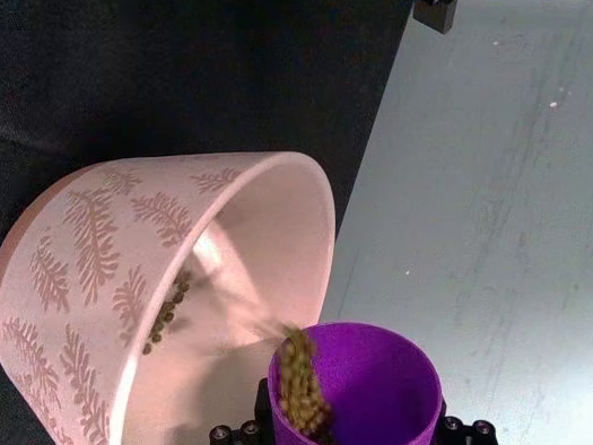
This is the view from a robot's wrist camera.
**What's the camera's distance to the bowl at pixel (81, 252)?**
12.4 cm

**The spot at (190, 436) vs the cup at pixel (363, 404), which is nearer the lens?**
The cup at pixel (363, 404)

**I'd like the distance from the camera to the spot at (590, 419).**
60.5 cm

